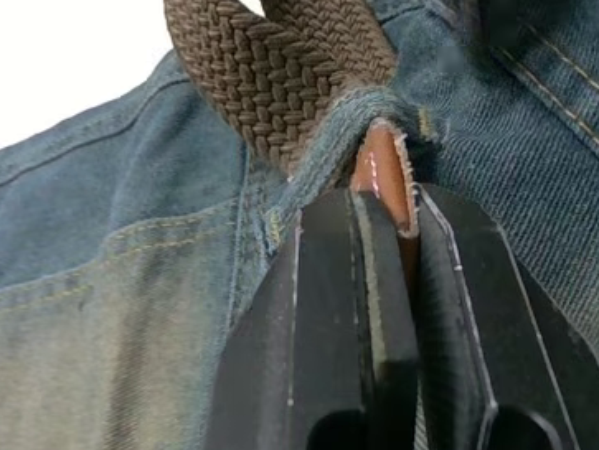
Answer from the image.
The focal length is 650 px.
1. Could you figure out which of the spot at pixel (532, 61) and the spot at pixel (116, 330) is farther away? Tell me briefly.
The spot at pixel (116, 330) is the more distant one.
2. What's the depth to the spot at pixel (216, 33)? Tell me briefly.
0.15 m or so.
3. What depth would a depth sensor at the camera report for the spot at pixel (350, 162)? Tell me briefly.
Maybe 0.12 m.
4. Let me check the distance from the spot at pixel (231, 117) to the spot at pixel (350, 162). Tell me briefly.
My estimate is 0.05 m.
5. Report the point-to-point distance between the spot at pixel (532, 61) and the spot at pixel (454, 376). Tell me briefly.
Estimated: 0.08 m.
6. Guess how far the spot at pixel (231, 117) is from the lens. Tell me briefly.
Approximately 0.15 m.
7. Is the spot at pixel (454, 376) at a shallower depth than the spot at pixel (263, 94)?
yes
